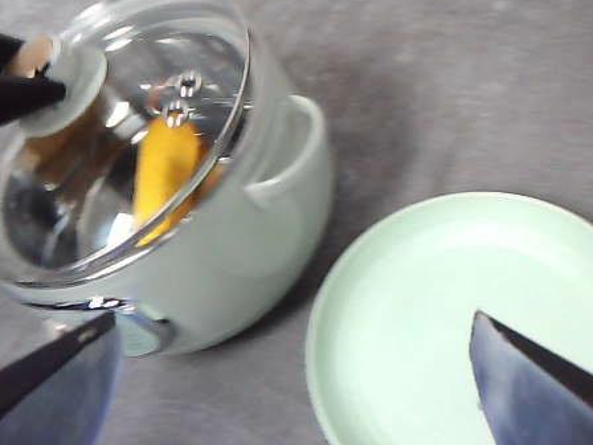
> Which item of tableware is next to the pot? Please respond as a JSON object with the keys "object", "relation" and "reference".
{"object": "plate", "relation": "next to", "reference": "pot"}
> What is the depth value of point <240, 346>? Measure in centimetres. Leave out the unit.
44.2
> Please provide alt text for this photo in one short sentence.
A pale green pot with a clear lid stands beside a pale green plate on a grey surface.
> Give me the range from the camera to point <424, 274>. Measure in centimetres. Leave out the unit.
40.2
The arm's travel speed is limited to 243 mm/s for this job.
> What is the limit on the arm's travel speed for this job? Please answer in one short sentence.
The arm's travel speed is limited to 243 mm/s.
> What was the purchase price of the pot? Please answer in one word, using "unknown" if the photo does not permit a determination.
Unknown
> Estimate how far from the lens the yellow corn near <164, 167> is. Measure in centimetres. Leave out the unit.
44.3
